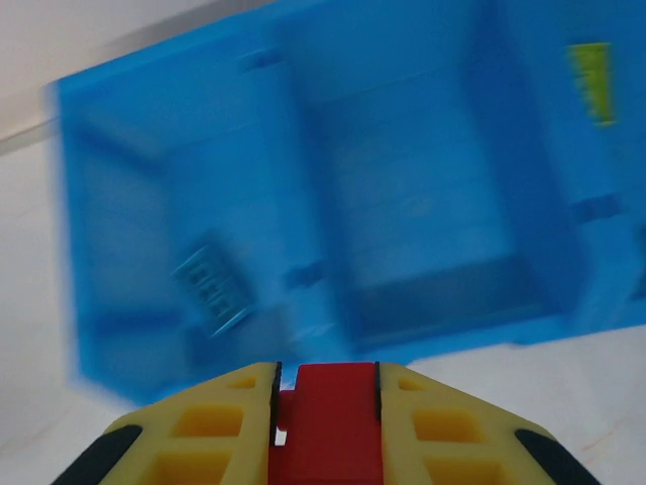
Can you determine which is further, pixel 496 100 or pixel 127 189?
pixel 127 189

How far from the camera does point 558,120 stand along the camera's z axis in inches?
7.81

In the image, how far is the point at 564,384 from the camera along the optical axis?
0.915 feet

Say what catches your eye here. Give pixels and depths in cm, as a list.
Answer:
- blue brick (212, 288): 33.5 cm
- red brick (325, 419): 7.4 cm
- green brick (590, 81): 28.8 cm

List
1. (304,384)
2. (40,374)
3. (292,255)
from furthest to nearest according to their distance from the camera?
(40,374) > (292,255) > (304,384)

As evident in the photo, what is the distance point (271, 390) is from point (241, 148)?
0.979ft

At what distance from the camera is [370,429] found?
0.07 metres

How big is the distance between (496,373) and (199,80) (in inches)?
11.76

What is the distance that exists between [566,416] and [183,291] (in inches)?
12.08

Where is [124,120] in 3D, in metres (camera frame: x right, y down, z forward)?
(-0.151, -0.093, 0.302)

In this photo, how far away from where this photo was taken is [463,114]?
31.6cm

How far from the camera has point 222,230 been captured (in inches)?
13.56

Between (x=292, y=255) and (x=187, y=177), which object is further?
(x=187, y=177)

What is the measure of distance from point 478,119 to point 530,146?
8.7cm

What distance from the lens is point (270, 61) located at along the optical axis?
0.779 feet

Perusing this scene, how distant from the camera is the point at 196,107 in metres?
0.30

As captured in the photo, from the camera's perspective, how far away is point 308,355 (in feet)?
0.73

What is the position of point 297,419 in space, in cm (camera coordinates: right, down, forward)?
(-0.4, 3.3, 7.4)
